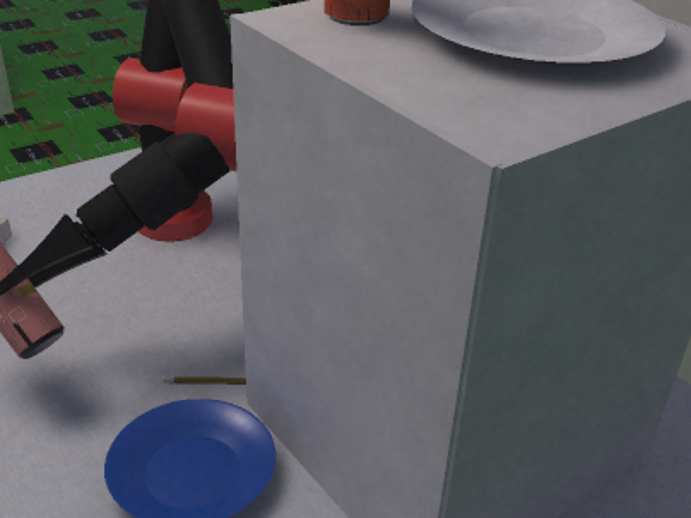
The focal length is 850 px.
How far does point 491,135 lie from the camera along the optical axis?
52.7 centimetres

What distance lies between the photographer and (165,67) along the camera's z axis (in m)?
1.084

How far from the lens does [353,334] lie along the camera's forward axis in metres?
0.689

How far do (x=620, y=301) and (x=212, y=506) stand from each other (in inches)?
16.58

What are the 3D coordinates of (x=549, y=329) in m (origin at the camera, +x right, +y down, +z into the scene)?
(0.150, 0.052, 0.623)

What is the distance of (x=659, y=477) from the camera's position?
0.866 m

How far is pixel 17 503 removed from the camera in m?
0.812

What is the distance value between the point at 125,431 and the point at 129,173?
10.32 inches

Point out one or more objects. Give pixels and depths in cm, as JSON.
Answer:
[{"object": "plate", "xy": [537, 19], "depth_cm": 69.5}, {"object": "can", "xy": [11, 306], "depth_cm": 85.2}]

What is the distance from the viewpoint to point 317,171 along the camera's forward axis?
65.4 centimetres

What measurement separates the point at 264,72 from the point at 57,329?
371 mm

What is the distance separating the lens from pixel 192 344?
39.79 inches

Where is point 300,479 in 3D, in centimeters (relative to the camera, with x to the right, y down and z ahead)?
(-4.5, 22.1, 84.8)

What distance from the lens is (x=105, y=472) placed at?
0.817 m
